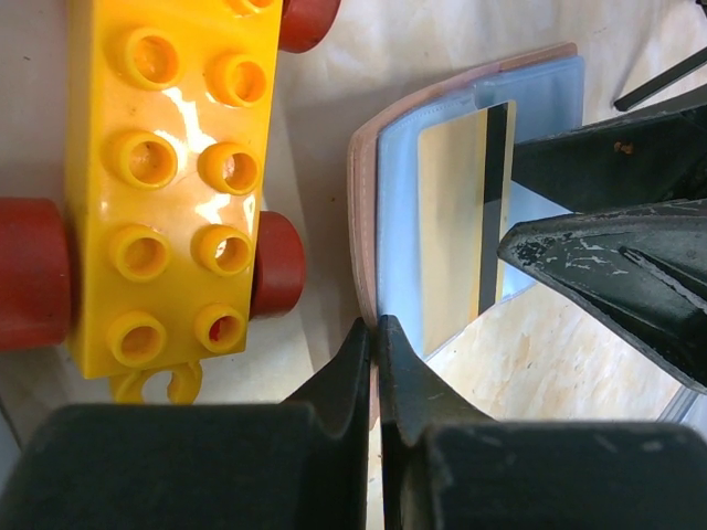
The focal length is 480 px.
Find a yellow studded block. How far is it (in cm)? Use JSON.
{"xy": [172, 57], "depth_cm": 7.6}
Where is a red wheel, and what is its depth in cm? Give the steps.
Position in the image: (13, 226)
Edges: (13, 198), (22, 348)
Apparent size = √((22 - 13)² + (348 - 198)²) = 150 px
Physical size ≈ 2.5 cm
Distance from the camera = focal length × physical size / apparent size = 480 × 2.5 / 150 = 8.0 cm
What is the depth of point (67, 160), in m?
0.09
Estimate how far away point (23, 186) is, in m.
0.09
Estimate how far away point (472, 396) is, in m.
0.24
